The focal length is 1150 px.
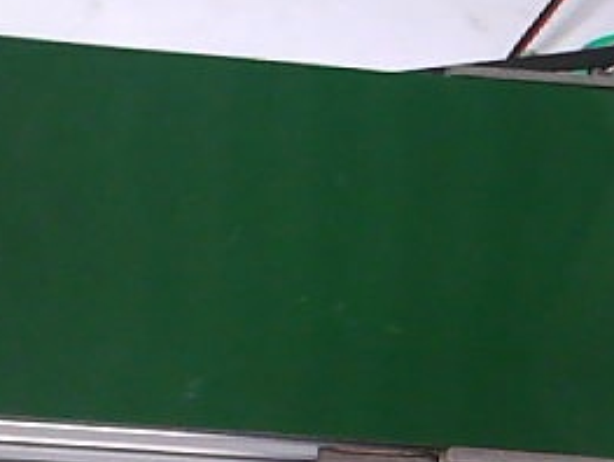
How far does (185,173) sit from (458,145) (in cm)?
9.0

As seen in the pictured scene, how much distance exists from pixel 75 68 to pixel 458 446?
18.5 centimetres

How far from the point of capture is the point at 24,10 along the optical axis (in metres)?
0.51

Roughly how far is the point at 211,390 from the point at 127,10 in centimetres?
24.9

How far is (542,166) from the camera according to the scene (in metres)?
0.37

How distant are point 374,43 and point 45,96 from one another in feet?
0.57

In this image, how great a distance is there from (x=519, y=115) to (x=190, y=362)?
14.5 cm

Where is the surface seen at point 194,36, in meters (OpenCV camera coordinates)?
(-0.048, -0.085, 0.506)

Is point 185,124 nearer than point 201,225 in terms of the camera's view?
No

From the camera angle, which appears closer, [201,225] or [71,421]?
[71,421]

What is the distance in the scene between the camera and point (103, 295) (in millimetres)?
336

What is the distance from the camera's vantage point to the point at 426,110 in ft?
1.27

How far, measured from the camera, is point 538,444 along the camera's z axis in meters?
0.31

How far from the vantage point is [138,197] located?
0.36 m

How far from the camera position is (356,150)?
37.6 cm

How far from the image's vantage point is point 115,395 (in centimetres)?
31.4

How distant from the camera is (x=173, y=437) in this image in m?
0.31

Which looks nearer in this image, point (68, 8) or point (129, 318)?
point (129, 318)

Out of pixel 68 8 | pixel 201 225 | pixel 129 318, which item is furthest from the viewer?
pixel 68 8

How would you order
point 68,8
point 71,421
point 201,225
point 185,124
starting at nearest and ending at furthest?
point 71,421 < point 201,225 < point 185,124 < point 68,8

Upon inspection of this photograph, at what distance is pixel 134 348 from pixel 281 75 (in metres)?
0.12

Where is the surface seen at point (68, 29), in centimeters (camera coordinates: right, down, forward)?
(-10.2, -8.7, 50.5)

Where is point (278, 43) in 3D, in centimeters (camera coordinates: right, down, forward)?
(-1.2, -8.2, 50.5)
